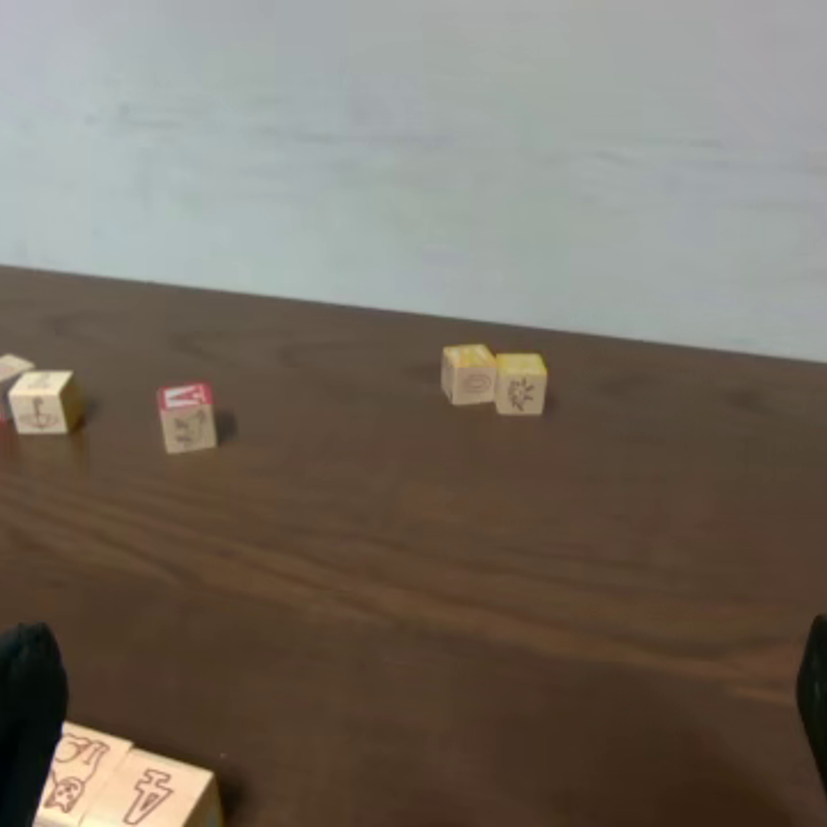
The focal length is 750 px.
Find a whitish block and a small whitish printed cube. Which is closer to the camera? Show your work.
Whitish block: pixel (47, 410), depth ≈ 43.9 cm
Small whitish printed cube: pixel (159, 793), depth ≈ 22.5 cm
Compare the depths: 22.5 < 43.9
Closer to the camera: small whitish printed cube
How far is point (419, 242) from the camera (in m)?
0.590
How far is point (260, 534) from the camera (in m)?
0.376
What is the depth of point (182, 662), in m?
0.307
